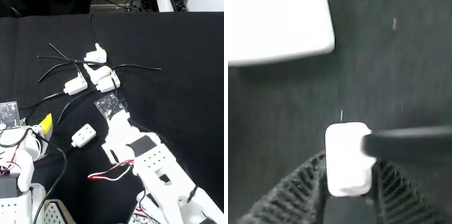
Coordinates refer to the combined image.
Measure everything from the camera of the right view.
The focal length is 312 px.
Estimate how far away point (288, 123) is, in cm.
15.2
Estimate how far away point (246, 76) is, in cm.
14.9
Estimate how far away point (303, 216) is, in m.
0.09
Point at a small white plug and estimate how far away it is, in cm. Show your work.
Position in the image: (348, 154)
Edges: (349, 123), (352, 196)
Span in the image = √((352 - 349)² + (196 - 123)²) = 73 px
True span ≈ 2.8 cm
Distance from the camera = focal length · true span / span in the image = 312 · 2.8 / 73 = 12.0 cm
